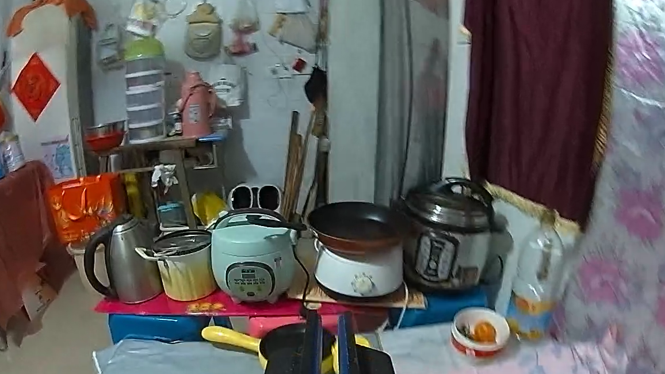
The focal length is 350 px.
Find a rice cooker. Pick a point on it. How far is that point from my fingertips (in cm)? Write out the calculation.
Where the fingertips would meet: at (329, 324), depth ≈ 13.1 cm
Rice cooker: at (252, 241), depth ≈ 79.3 cm
Forward = object depth - fingertip depth = 79.3 - 13.1 = 66.2 cm
Right of the fingertips ≈ -17.5 cm
Down from the fingertips ≈ -1.4 cm
Distance = √(forward² + right² + down²) = √(66.2² + (-17.5)² + (-1.4)²) = 68.5 cm
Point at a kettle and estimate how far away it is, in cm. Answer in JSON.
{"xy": [134, 278], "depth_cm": 82.5}
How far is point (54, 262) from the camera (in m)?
1.598
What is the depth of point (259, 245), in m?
0.795
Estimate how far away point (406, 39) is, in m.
1.932
